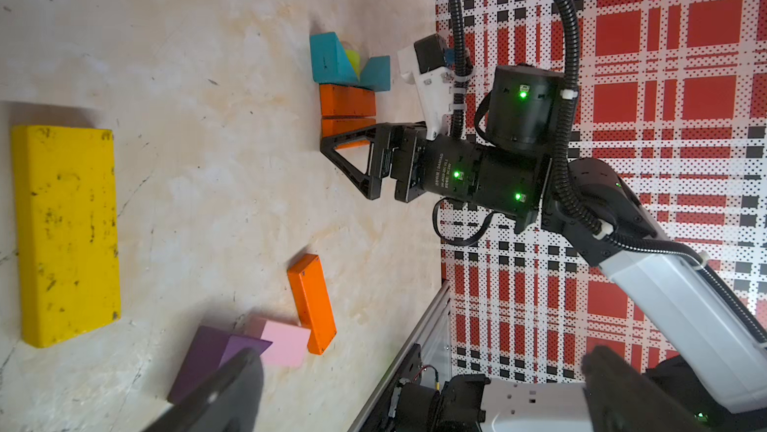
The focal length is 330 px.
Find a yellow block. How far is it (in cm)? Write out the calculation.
Pixel: (64, 160)
Opposite edges: (61, 127), (71, 337)
Size in the image = √((71 - 61)² + (337 - 127)²) = 210 px
Physical size ≈ 8.7 cm
Depth = focal length · physical size / size in the image = 330 · 8.7 / 210 = 13.7 cm
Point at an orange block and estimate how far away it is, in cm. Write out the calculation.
Pixel: (307, 281)
Opposite edges: (301, 258), (324, 350)
Size in the image = √((324 - 301)² + (350 - 258)²) = 95 px
Physical size ≈ 9.1 cm
Depth = focal length · physical size / size in the image = 330 · 9.1 / 95 = 31.6 cm
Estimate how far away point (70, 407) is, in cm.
15.9
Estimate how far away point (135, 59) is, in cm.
18.0
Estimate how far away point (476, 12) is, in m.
0.67
